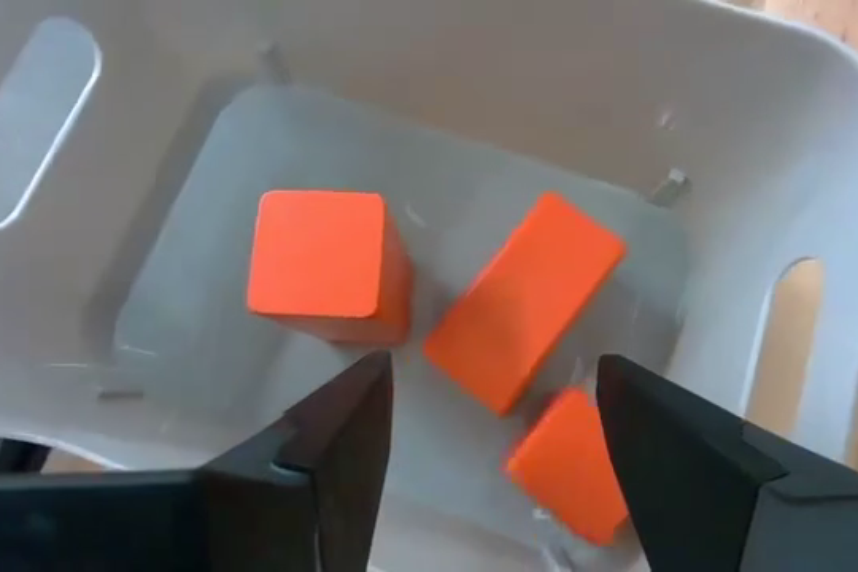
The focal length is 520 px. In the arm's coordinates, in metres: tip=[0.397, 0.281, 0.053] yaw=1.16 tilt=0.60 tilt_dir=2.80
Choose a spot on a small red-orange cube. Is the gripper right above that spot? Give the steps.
Small red-orange cube: at (558, 466)
Spot straight below the gripper: (507, 389)
Gap right in the image ≈ 0.013 m
Gap up in the image ≈ -0.019 m
Image right, in the arm's axes = (cos(yaw), sin(yaw)) = (cos(1.16), sin(1.16)) = (0.399, 0.917)
Image up, in the arm's axes = (-sin(yaw), cos(yaw)) = (-0.917, 0.399)
Move = gap right * image right + gap up * image up = 0.013 * (0.399, 0.917) + (-0.019) * (-0.917, 0.399) = (0.023, 0.004) m
Target = tip + move = (0.397, 0.281) + (0.023, 0.004) = (0.420, 0.285) m
Length of the move = sqrt(0.023^2 + 0.004^2) = 0.023 m
Lined up (within 0.02 m)? 0.023 >= 0.02, so no
